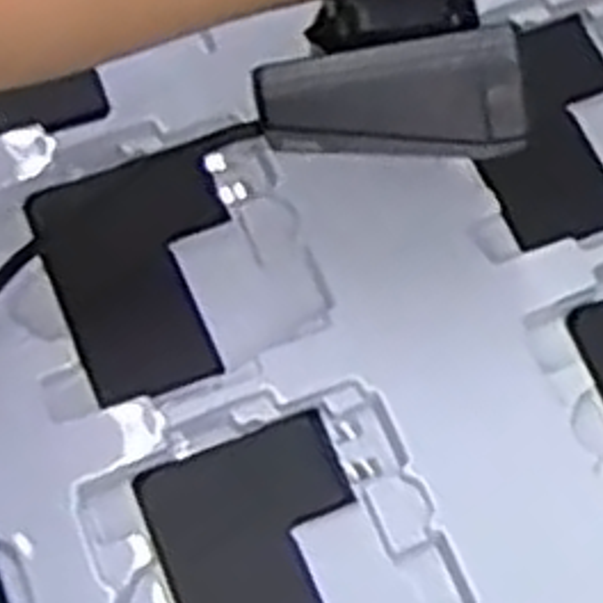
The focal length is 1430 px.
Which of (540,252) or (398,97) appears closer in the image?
(398,97)

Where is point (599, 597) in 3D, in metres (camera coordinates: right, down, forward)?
(0.082, 0.081, 0.389)

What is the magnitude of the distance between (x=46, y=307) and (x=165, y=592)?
9.7 centimetres

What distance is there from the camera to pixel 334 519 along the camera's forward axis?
409 mm

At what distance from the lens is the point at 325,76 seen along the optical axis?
1.185 ft

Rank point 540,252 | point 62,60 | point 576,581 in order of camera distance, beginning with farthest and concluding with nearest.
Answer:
point 540,252
point 576,581
point 62,60

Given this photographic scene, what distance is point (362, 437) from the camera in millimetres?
424

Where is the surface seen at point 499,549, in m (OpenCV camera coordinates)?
(0.055, 0.070, 0.399)

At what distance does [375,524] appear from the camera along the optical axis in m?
0.407

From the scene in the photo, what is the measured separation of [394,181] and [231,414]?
0.089m

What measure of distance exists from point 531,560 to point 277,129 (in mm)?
139

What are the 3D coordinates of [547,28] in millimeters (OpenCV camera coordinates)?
(83, -93, 483)

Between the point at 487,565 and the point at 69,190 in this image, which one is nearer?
the point at 487,565

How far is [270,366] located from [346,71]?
103 mm

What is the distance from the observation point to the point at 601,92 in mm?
475

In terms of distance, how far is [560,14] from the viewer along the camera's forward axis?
1.586 ft

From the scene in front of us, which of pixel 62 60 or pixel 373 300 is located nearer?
pixel 62 60

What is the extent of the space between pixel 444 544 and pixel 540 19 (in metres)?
0.188

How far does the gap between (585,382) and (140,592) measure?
5.65 inches

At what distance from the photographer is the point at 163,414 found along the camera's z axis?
0.420 meters

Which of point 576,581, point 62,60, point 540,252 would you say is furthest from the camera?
point 540,252

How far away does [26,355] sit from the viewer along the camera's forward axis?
426mm

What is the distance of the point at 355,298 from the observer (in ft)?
1.408
